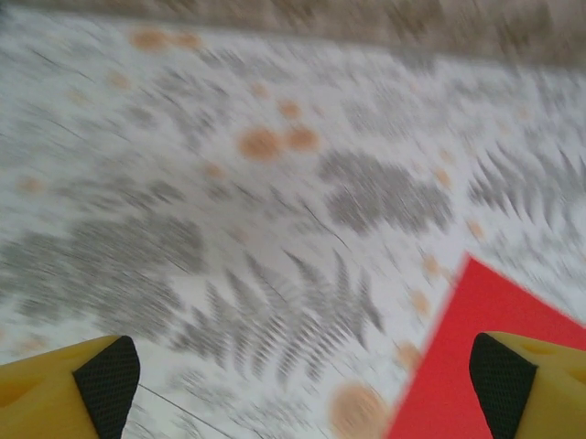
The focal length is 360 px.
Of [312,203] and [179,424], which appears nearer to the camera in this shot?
[179,424]

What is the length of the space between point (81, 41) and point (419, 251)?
403 millimetres

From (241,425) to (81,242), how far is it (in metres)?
0.181

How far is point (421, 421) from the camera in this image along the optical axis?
24.9cm

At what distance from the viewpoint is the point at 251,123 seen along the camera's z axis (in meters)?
0.349

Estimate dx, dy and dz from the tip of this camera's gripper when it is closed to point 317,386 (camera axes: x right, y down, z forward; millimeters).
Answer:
(13, 83, 157)

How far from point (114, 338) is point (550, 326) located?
333 mm

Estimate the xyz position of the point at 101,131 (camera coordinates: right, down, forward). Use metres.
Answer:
(-0.179, -0.081, 0.324)

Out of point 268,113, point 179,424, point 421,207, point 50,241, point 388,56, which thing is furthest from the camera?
point 388,56

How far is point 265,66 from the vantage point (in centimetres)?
38.7

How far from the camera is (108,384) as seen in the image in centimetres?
8.2

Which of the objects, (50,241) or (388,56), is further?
(388,56)

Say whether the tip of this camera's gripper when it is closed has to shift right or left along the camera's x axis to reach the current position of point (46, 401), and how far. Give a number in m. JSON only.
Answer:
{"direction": "left", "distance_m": 0.046}

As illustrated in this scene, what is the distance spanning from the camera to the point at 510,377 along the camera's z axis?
7.7cm

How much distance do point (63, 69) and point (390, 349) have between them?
0.400m

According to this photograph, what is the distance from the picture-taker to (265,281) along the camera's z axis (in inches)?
11.03

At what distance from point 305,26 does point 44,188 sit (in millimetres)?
334

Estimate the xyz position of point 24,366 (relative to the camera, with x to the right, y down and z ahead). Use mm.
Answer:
(-57, 30, 73)

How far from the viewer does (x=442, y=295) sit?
29.3 centimetres

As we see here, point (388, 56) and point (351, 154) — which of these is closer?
point (351, 154)

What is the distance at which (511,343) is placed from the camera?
8.0cm

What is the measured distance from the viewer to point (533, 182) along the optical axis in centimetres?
36.0

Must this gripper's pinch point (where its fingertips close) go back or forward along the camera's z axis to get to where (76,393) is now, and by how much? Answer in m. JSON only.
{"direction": "back", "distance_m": 0.023}

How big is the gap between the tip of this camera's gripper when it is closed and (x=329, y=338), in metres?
0.183

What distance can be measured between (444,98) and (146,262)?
352 millimetres

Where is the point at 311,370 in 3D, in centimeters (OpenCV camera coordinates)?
(1.1, 10.8, 25.5)

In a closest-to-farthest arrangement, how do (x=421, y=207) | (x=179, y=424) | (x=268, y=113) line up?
(x=179, y=424) < (x=421, y=207) < (x=268, y=113)
